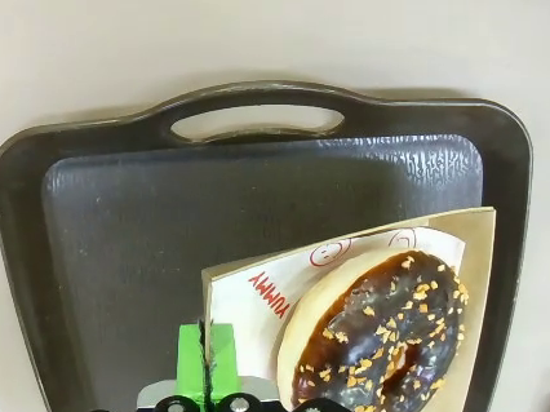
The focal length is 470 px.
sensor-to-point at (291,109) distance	22.9 centimetres
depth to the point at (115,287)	25.8 centimetres
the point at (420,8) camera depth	22.5 centimetres
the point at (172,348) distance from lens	26.9 centimetres
